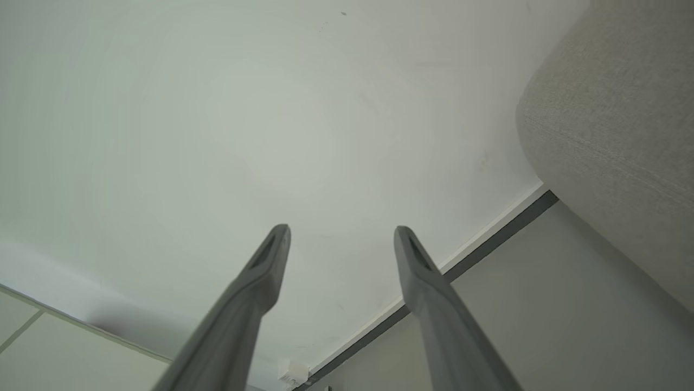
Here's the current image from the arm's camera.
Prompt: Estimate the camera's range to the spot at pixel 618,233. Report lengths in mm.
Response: It's 241mm away.

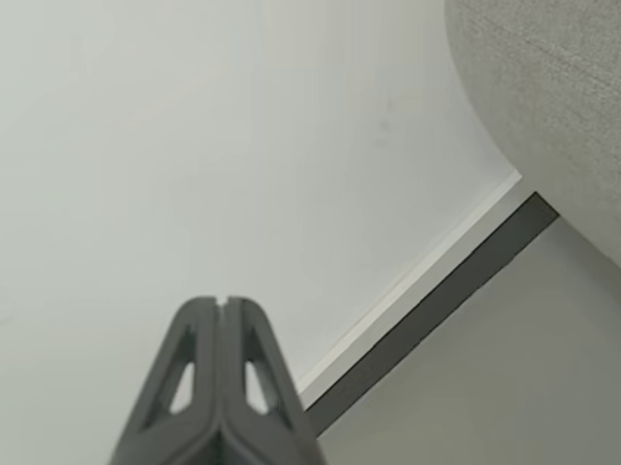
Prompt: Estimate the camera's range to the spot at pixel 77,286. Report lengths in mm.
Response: It's 619mm away.

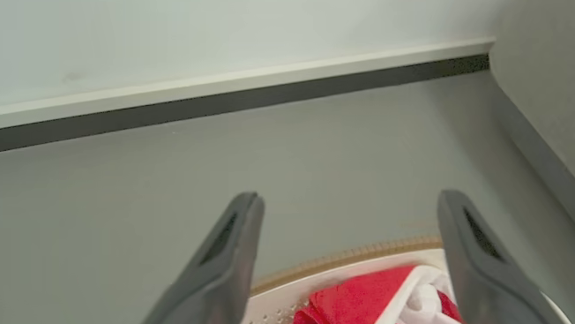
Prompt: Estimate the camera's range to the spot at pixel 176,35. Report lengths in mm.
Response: It's 560mm away.

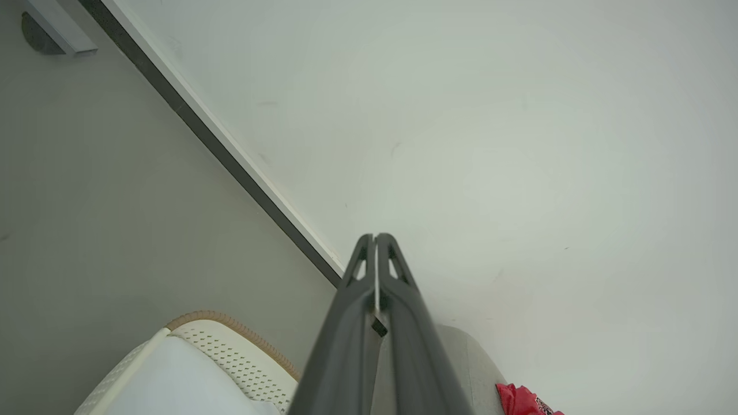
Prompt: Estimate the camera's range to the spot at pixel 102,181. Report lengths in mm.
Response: It's 436mm away.

